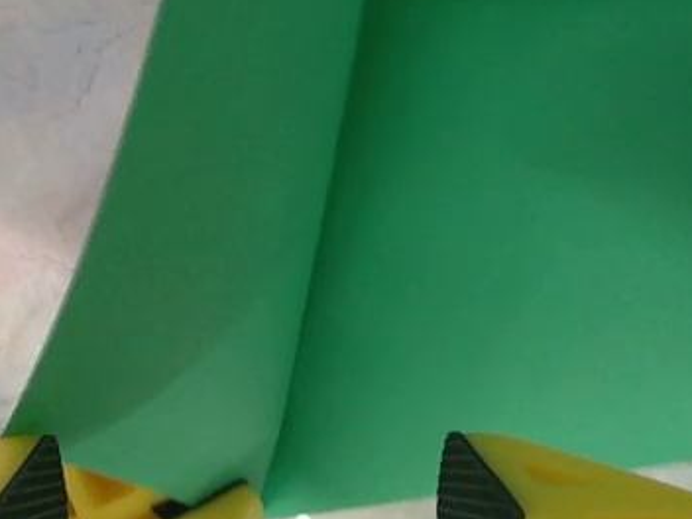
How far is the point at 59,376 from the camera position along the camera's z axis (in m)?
0.10

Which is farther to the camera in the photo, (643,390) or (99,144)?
(99,144)

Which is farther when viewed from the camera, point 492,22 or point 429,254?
point 429,254

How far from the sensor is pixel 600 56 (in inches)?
4.61

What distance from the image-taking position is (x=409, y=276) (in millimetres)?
155

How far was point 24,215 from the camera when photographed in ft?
0.94

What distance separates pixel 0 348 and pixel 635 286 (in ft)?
1.05

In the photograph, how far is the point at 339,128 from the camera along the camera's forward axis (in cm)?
14.8

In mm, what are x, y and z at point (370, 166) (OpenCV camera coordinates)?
(4, -18, 150)

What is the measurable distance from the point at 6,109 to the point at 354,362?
0.555ft

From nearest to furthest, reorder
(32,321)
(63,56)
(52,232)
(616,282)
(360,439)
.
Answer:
(616,282)
(360,439)
(63,56)
(52,232)
(32,321)

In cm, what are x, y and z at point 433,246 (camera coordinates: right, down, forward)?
(1.6, -0.3, 15.0)

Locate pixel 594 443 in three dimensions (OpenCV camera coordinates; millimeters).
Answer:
(43, 32, 147)

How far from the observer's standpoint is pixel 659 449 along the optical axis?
139mm

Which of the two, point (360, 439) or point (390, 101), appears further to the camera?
point (360, 439)

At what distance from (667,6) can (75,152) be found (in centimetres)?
18.3

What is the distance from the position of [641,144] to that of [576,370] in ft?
0.14

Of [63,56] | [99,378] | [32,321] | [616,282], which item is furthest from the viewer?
[32,321]

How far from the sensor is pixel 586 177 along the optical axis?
0.415ft

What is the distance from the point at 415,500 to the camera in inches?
7.50

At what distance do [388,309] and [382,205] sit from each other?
23 millimetres

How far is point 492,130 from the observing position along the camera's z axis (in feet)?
0.44

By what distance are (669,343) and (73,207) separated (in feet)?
0.63
